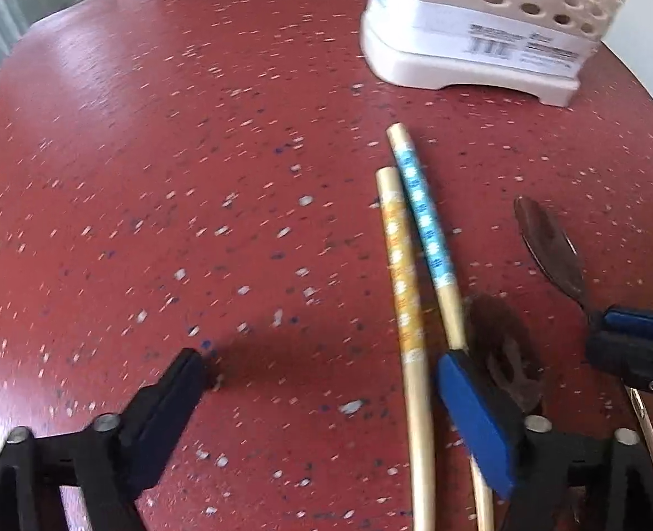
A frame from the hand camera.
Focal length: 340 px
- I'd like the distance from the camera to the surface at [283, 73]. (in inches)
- The depth is 7.2 in.
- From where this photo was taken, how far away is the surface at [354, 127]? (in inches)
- Depth: 6.5 in.
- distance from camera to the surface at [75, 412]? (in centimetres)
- Approximately 10.8 cm.
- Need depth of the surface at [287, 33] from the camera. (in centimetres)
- That's 20.4 cm.
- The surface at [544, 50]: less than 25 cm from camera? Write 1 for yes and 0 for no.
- 1
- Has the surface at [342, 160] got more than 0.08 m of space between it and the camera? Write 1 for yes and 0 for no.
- 1
